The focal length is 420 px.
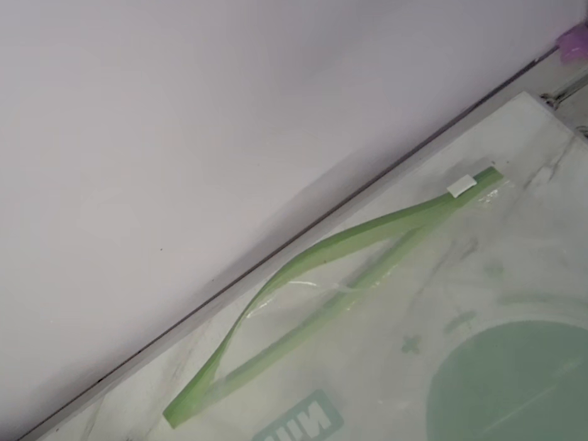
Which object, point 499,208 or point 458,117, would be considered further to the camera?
point 458,117

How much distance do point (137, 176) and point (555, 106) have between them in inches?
10.14

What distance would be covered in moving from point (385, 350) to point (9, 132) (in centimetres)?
25.3

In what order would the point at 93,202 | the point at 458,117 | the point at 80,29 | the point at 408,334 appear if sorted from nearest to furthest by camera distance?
1. the point at 80,29
2. the point at 93,202
3. the point at 408,334
4. the point at 458,117

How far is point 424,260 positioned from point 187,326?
8.08 inches

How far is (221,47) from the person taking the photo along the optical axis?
0.195 meters

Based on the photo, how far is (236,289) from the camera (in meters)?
0.364

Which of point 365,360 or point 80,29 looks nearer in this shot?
point 80,29

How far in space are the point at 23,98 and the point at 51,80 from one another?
0.014 m

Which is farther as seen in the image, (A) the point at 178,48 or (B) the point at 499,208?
(B) the point at 499,208

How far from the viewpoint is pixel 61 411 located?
0.424 metres

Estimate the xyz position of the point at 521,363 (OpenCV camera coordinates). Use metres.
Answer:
(0.120, 0.074, 0.267)

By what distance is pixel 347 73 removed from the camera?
0.819ft

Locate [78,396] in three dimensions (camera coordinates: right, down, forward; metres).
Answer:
(-0.236, 0.181, 0.419)

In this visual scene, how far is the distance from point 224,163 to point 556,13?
0.695 ft

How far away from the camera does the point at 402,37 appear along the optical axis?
24.9cm

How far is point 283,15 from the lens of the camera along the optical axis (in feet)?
0.657

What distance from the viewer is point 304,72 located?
232mm

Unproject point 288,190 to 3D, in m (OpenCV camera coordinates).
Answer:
(-0.007, -0.019, 0.307)

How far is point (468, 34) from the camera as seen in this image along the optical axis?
274mm

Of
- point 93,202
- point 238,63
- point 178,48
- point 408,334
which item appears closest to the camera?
point 178,48

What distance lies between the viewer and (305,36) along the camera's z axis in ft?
0.705

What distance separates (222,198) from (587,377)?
214 millimetres
